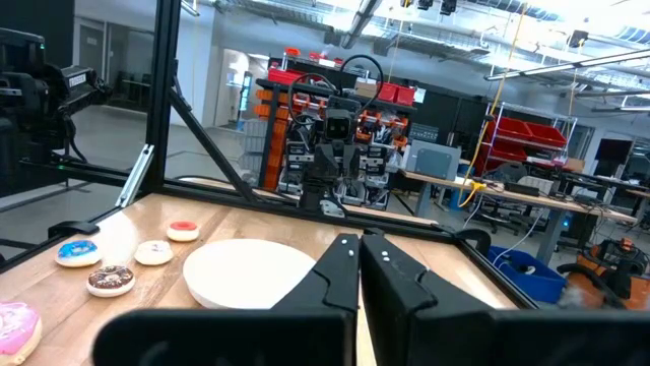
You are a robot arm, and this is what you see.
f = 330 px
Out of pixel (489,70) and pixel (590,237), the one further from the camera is pixel (489,70).
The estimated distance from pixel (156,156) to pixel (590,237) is 4.03 metres.
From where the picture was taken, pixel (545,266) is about 2.40 metres away.
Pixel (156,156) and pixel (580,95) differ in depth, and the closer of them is pixel (156,156).
